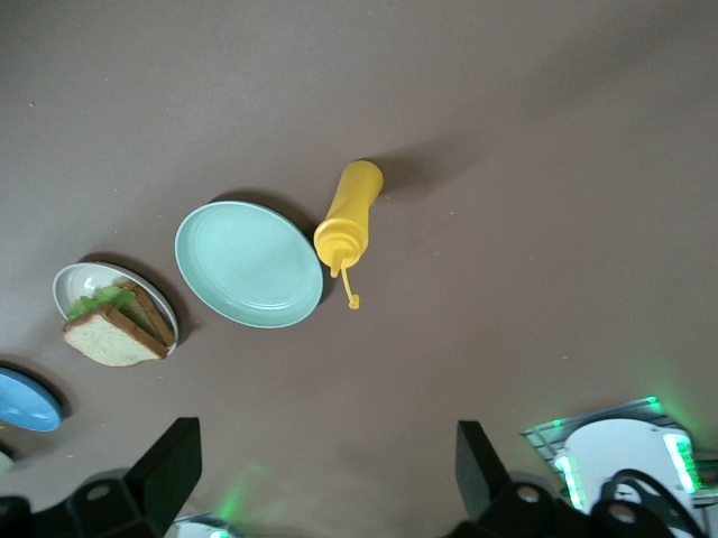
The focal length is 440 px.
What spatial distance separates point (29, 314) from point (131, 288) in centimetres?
27.7

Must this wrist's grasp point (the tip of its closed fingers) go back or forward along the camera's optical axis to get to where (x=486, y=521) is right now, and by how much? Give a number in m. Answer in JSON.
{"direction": "back", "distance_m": 0.073}

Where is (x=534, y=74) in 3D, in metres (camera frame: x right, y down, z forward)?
(0.158, -0.179, 0.393)

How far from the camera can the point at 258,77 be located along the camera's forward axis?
1.448 feet

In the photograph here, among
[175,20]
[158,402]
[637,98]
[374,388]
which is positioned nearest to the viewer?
[637,98]

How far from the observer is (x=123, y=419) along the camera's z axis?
35.57 inches

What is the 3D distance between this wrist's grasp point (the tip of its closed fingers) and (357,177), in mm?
292

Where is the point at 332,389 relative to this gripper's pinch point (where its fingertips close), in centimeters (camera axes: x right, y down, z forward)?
(-3.7, 13.6, 55.1)

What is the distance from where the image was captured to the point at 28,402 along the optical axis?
890 millimetres

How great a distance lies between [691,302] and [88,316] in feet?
2.53

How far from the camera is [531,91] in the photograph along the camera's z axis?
1.318 ft

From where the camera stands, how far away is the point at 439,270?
1.766 feet

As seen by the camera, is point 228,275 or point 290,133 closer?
point 290,133

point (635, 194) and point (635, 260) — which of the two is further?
point (635, 260)

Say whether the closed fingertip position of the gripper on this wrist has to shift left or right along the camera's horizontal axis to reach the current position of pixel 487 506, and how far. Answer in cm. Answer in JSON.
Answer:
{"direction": "right", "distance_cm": 4.3}

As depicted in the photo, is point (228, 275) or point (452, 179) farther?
point (228, 275)

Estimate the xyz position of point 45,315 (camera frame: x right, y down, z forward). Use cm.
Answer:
(-54.7, 7.7, 74.4)

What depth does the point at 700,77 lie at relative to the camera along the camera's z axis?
14.60 inches

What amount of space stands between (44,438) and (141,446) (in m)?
0.28

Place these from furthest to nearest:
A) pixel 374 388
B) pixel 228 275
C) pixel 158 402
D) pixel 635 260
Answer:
pixel 158 402 → pixel 374 388 → pixel 228 275 → pixel 635 260

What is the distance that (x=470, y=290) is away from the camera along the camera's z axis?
54.8cm

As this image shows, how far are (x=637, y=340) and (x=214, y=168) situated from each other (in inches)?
22.22

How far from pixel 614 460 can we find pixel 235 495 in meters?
0.82

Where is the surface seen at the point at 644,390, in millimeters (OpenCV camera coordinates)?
(388, 165, 591)

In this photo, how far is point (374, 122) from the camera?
446 millimetres

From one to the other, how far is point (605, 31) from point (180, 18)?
39.2 cm

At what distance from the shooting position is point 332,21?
1.309ft
